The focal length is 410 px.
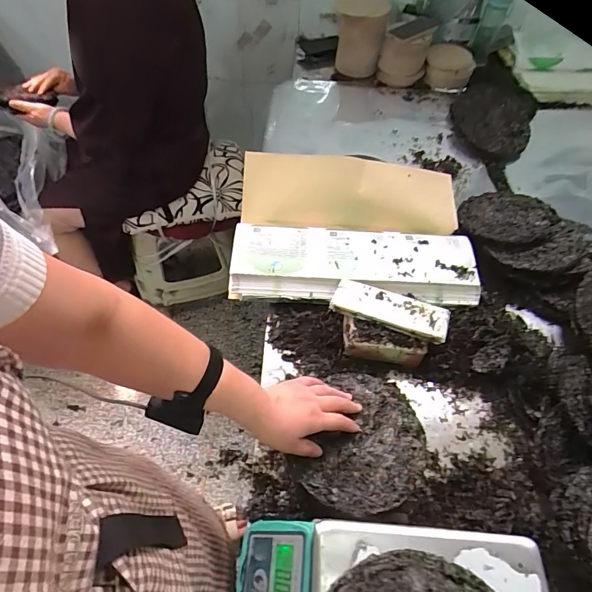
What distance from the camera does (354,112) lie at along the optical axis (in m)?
1.223

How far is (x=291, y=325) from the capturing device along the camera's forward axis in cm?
79.2

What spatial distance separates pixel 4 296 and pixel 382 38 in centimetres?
128.0

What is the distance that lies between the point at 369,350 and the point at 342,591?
39.9 cm

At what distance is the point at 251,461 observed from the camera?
1.246 meters

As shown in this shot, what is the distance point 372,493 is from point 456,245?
523 millimetres

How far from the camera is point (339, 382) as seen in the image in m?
0.639

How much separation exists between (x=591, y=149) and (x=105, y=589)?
1.386 metres

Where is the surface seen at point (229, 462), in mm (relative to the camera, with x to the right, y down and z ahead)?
(-200, 503, 1239)

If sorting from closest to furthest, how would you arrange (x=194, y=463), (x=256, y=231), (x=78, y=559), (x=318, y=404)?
1. (x=78, y=559)
2. (x=318, y=404)
3. (x=256, y=231)
4. (x=194, y=463)

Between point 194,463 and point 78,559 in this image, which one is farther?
point 194,463

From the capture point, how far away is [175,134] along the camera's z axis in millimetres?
1055

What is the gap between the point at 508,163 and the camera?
1065 mm

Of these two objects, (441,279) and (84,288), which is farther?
(441,279)

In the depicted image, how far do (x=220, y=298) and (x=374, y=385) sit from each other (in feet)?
3.267

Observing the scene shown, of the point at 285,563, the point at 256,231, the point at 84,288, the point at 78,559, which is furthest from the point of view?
the point at 256,231

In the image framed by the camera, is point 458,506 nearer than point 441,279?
Yes

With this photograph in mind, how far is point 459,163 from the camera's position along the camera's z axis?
1.070m

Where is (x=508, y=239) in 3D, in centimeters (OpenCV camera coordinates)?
(44.0, -11.7, 84.7)

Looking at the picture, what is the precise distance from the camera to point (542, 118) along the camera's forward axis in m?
1.187

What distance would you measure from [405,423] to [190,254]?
1.274 m

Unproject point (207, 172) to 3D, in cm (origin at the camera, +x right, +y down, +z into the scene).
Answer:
(-25.9, -36.4, 120.3)

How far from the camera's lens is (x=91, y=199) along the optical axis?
3.693 feet
